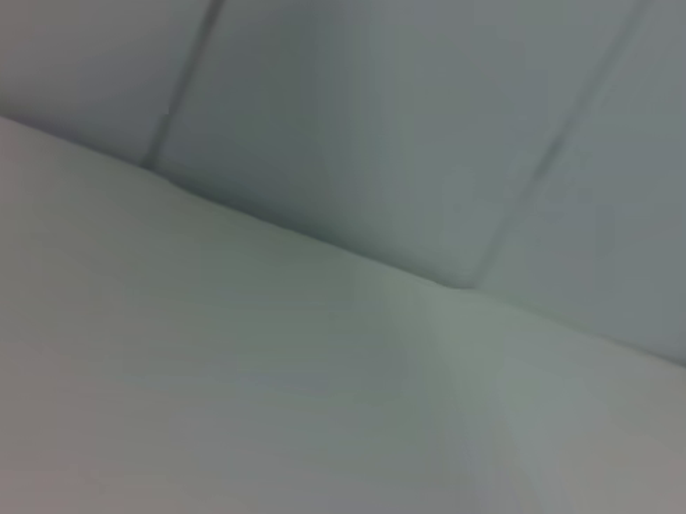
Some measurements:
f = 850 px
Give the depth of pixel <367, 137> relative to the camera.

89.1 cm

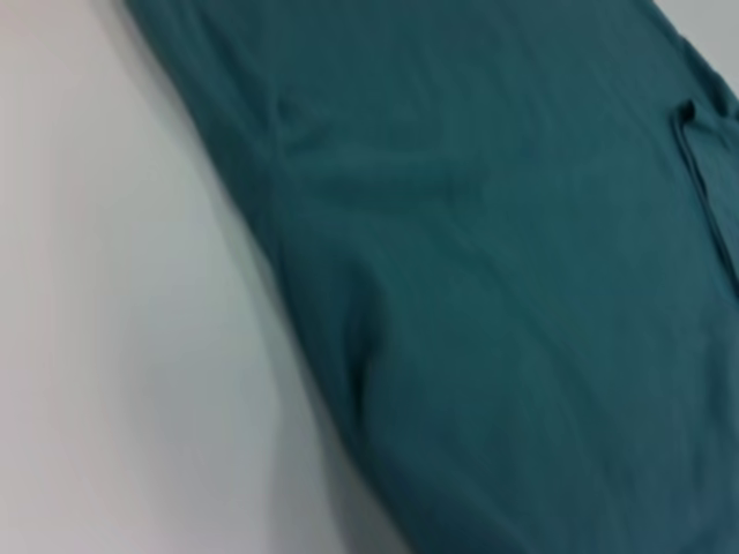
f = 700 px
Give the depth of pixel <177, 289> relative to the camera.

22.2 cm

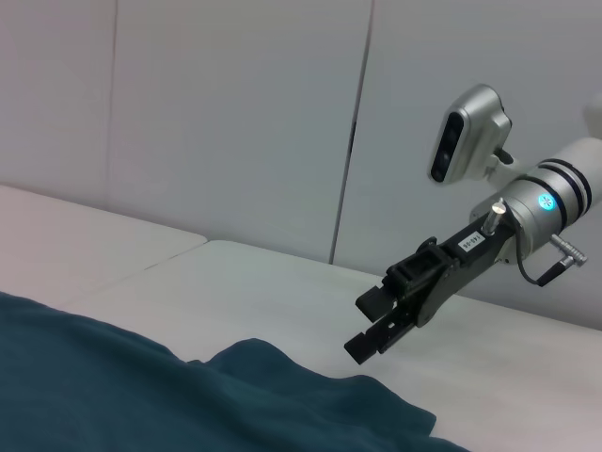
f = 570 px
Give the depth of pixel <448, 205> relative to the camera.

76.0 cm

